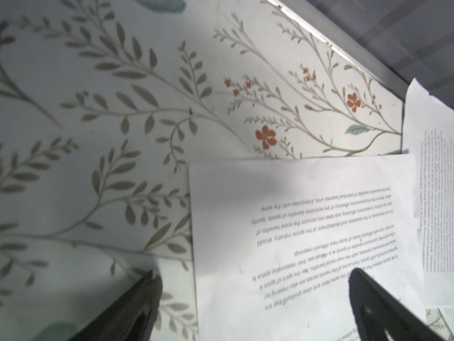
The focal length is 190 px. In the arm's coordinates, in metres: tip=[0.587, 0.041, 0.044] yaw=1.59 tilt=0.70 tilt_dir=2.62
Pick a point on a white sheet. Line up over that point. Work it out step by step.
White sheet: pixel (249, 255)
Going straight down, the gripper lands at: (237, 265)
Gap right in the picture ≈ 0.008 m
Gap up in the picture ≈ 0.005 m
Picture right, in the arm's axes = (cos(yaw), sin(yaw)) = (cos(1.59), sin(1.59)) = (-0.019, 1.000)
Picture up, in the arm's axes = (-sin(yaw), cos(yaw)) = (-1.000, -0.019)
Move = gap right × picture right + gap up × picture up = 0.008 × (-0.019, 1.000) + 0.005 × (-1.000, -0.019) = (-0.005, 0.008) m
Goal = tip + move = (0.587, 0.041) + (-0.005, 0.008) = (0.582, 0.049) m
Distance to move = √((-0.005)² + 0.008²) = 0.009 m
Lined up before the move (within 0.02 m)? 0.009 < 0.02, so yes
